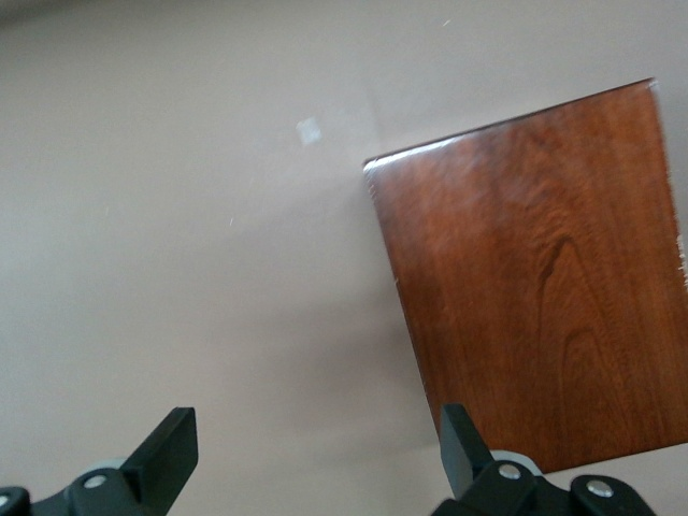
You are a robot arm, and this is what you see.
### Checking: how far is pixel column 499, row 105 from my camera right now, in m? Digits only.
0.555

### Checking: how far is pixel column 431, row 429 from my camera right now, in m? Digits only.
0.628

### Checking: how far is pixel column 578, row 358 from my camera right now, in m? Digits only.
0.391

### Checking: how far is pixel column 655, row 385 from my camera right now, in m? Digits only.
0.391

